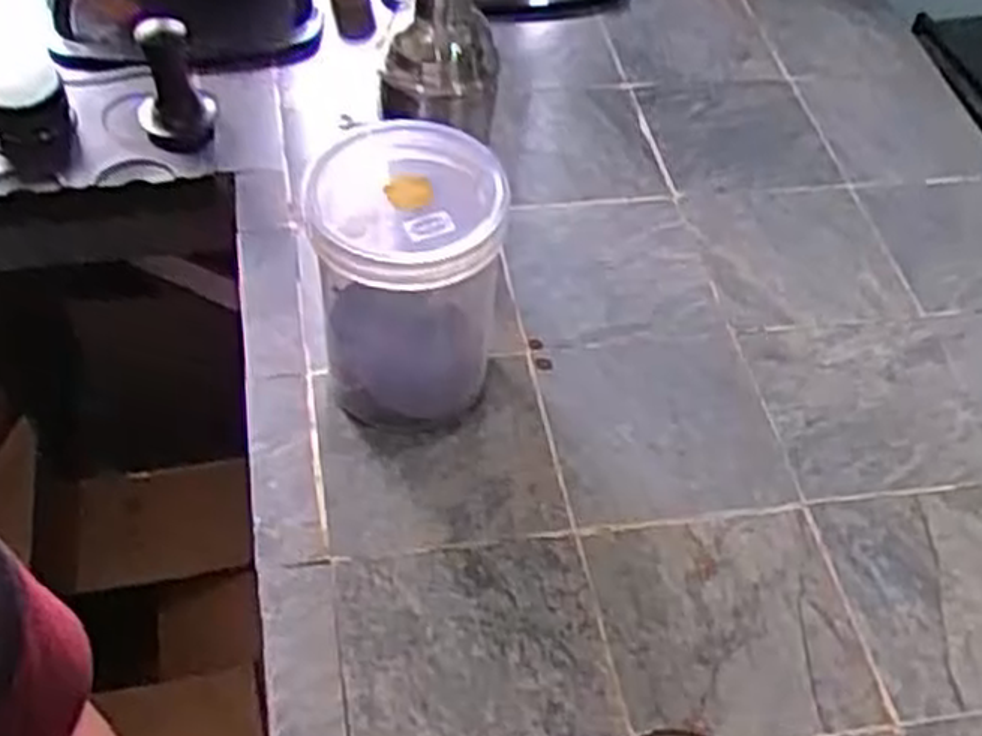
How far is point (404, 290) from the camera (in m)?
0.661
